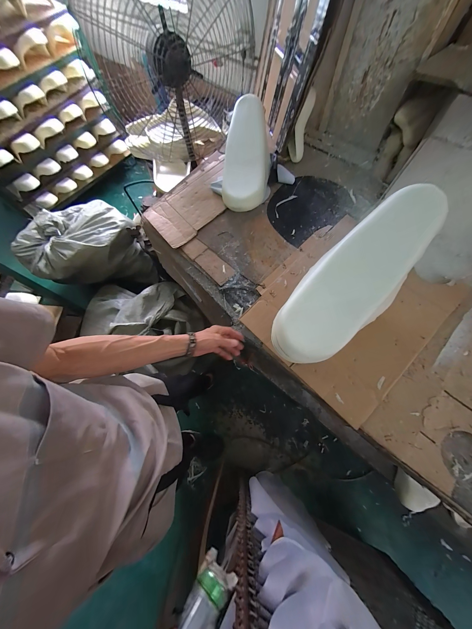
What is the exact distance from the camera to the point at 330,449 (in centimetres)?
125.8

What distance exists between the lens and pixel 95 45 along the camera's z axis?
5.101 ft

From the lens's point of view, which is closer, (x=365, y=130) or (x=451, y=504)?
(x=451, y=504)

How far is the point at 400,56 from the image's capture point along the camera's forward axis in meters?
0.674

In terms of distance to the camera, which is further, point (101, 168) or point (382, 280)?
point (101, 168)

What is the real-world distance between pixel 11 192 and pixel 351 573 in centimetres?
303.0

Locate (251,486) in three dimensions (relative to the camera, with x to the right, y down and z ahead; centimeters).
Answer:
(6.1, 68.7, 85.3)

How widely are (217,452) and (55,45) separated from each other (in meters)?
3.106

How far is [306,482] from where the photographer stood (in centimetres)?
119.7

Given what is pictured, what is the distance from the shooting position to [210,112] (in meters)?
1.126

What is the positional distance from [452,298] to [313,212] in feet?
1.863

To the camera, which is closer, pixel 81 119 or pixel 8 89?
pixel 8 89

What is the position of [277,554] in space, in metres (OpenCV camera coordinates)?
(0.104, 0.598, 0.532)

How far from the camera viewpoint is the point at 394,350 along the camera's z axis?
0.669 metres

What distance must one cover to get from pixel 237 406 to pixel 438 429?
95.5 centimetres

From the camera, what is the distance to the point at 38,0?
1392 millimetres

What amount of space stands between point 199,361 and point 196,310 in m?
0.336

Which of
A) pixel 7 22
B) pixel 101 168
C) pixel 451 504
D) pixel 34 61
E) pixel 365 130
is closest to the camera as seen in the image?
pixel 451 504

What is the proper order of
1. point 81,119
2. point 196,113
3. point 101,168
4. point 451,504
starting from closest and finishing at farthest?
point 451,504
point 196,113
point 81,119
point 101,168

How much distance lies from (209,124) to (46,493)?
1576 mm

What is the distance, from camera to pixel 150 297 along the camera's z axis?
1351 millimetres

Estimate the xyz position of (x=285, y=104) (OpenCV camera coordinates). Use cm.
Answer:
(21.2, -90.7, 92.2)

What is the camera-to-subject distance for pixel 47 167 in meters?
1.661
